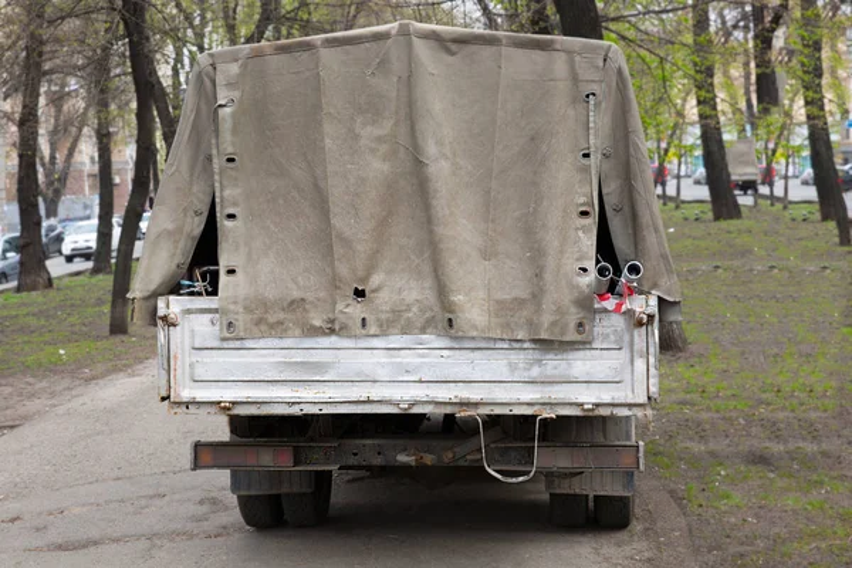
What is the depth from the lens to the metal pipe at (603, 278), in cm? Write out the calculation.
Edge pixels: (604, 262), (603, 294)
True size across the line of sight ≈ 16.6 cm
Size in the image = √((604 − 603)² + (294 − 262)²) = 32 px
Focal length ≈ 1290 px
Depth = focal length × true size / size in the image = 1290 × 16.6 / 32 = 669.2 cm
